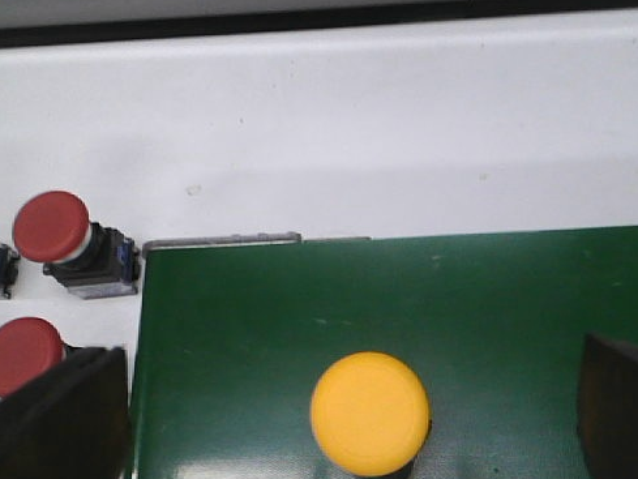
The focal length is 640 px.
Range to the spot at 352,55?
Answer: 43.2 centimeters
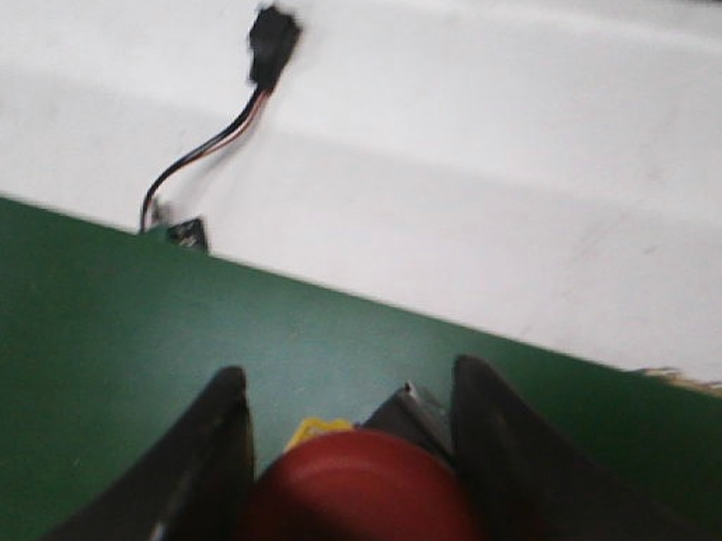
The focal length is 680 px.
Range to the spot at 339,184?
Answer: 32.4 centimeters
